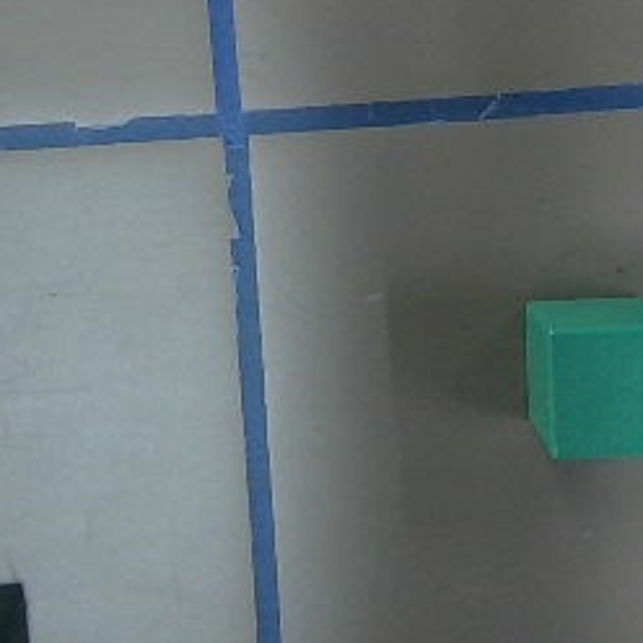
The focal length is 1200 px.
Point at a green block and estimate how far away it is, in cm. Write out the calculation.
Position in the image: (605, 356)
Opposite edges: (605, 299), (605, 457)
Size in the image = 457 - 299 = 158 px
Physical size ~ 6.1 cm
Depth = focal length * physical size / size in the image = 1200 * 6.1 / 158 = 46.3 cm
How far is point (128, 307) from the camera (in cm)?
49.0
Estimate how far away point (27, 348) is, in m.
0.493
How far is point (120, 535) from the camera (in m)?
0.501
